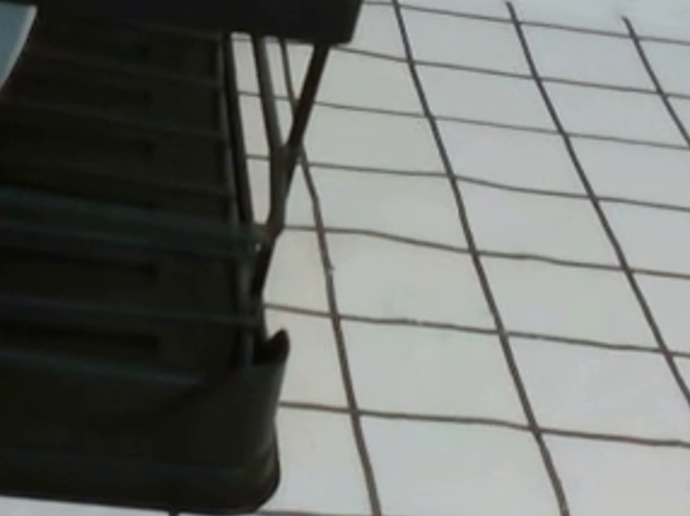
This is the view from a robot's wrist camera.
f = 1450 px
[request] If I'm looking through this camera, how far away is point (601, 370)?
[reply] around 45.6 cm
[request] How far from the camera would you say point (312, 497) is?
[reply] around 37.7 cm
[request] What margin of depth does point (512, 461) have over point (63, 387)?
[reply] around 6.5 cm
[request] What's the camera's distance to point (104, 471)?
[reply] around 35.0 cm
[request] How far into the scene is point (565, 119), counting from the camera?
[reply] around 58.2 cm
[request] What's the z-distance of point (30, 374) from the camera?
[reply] around 34.3 cm
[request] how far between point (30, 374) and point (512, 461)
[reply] around 14.2 cm
